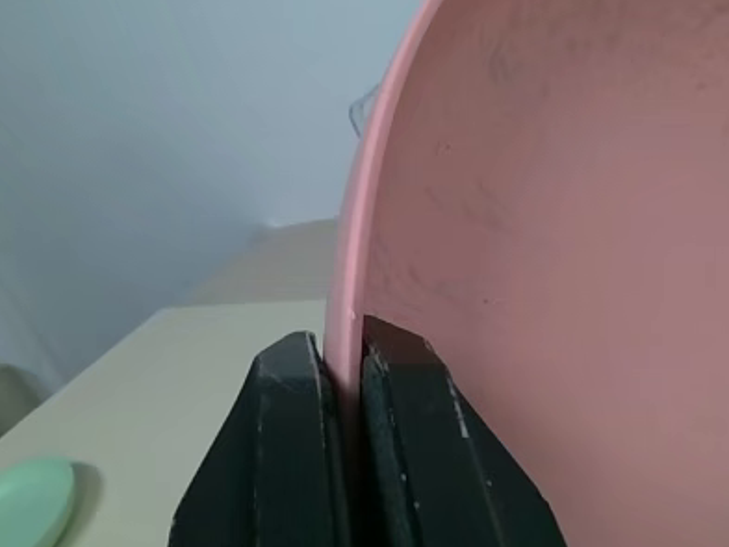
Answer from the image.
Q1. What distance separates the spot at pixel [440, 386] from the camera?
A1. 3.0 inches

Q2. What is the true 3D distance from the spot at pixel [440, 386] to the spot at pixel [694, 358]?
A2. 3.7 inches

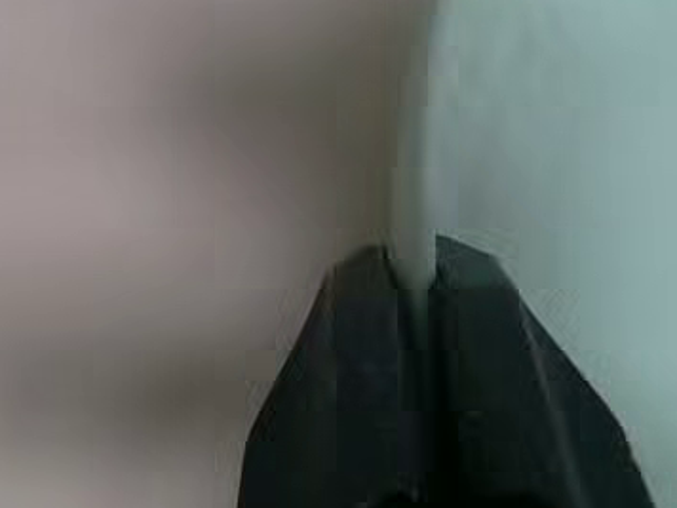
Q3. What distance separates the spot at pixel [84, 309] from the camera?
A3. 4.0 inches

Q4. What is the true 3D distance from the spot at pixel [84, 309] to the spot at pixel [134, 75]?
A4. 1.4 inches

